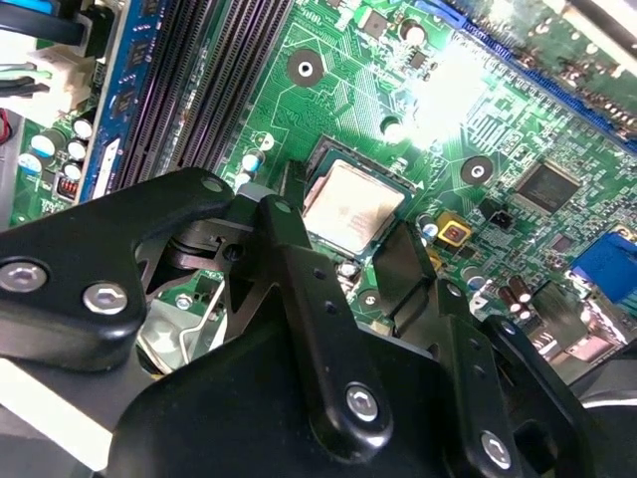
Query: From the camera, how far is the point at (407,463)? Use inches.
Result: 2.6 in.
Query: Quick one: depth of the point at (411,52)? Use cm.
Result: 12.9 cm, roughly.
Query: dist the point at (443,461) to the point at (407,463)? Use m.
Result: Looks like 0.009 m.
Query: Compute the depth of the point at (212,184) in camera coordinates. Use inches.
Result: Its depth is about 4.2 in.
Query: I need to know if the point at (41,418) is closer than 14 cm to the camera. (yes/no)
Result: Yes.
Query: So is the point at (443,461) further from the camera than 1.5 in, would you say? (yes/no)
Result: Yes.
